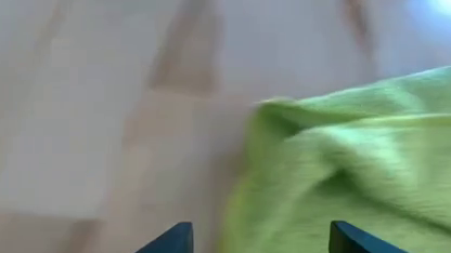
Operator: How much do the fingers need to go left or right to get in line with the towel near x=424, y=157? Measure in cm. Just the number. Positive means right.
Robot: 6.5
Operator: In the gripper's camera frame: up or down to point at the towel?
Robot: up
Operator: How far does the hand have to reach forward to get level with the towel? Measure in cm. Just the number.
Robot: 3.4
